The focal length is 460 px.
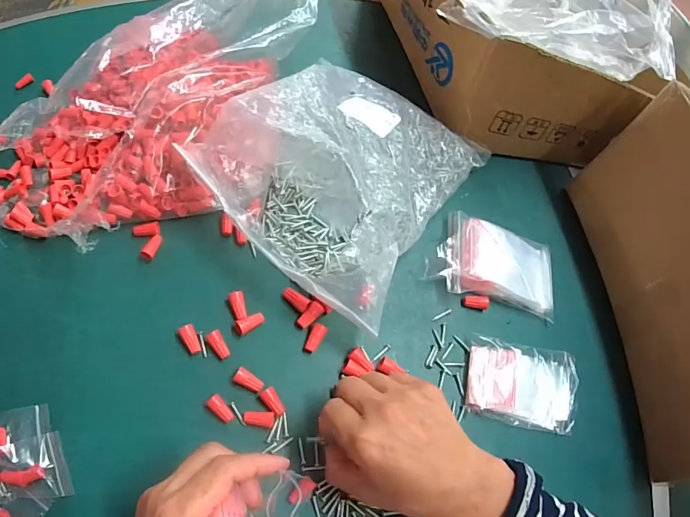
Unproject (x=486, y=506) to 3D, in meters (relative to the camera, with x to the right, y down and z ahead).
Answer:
(0.094, 0.147, 0.243)

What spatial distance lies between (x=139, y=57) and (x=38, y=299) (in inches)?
10.44

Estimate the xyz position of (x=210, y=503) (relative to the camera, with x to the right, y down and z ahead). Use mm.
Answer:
(-69, 130, 210)

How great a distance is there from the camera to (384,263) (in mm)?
354

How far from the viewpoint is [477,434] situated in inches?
13.95

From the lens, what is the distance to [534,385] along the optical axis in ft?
1.217

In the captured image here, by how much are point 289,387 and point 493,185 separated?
0.308 m

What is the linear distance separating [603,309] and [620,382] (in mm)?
81

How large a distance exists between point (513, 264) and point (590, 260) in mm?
134

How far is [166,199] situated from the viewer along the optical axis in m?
0.366

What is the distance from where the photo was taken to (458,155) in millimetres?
448

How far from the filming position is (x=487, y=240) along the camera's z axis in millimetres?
413

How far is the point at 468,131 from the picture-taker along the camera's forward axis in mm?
464

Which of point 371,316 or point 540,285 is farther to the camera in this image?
point 540,285

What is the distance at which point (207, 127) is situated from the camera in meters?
0.374

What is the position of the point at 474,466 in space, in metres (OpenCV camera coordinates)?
(0.085, 0.124, 0.253)

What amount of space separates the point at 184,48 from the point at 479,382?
0.441m

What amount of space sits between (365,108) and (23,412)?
0.395 meters

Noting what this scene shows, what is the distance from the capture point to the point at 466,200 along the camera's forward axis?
0.460 m
